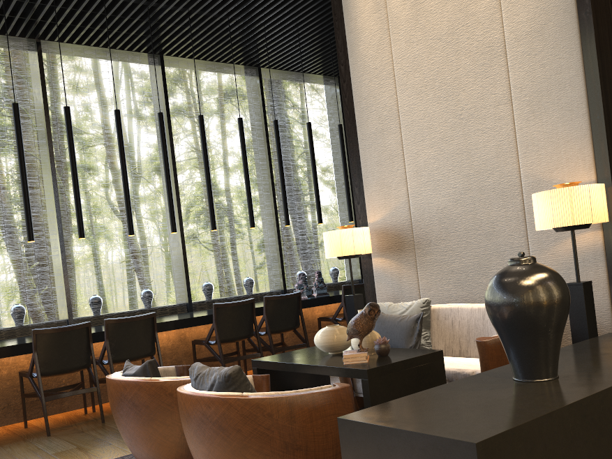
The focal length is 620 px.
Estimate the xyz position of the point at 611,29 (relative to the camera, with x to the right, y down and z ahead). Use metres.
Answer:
(1.80, -1.17, 3.78)

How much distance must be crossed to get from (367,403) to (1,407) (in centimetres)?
369

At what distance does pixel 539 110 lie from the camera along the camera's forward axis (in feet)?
13.0

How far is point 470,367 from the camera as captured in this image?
364cm

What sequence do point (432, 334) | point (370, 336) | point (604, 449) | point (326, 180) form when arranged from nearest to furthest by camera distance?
point (604, 449) < point (370, 336) < point (432, 334) < point (326, 180)

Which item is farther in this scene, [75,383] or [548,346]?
[75,383]

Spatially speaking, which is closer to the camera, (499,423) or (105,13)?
(499,423)

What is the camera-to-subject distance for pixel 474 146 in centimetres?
433

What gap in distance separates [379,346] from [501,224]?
4.60ft

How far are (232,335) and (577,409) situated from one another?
4167mm

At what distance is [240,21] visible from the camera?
23.7 ft

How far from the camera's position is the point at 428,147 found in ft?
15.2

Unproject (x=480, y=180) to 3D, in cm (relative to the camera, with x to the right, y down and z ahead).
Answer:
(119, -33, 430)

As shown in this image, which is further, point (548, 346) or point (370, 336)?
point (370, 336)

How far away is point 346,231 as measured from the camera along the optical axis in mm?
4802

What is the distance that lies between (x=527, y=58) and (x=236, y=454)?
3045 millimetres

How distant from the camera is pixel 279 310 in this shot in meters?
6.14

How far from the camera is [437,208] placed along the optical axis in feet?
15.1

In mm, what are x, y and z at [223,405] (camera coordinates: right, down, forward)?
(-316, 677, 2326)

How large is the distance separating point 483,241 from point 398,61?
156 centimetres

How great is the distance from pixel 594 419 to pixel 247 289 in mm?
6531

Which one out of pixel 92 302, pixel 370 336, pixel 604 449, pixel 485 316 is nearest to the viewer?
pixel 604 449

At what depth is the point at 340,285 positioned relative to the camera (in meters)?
9.36
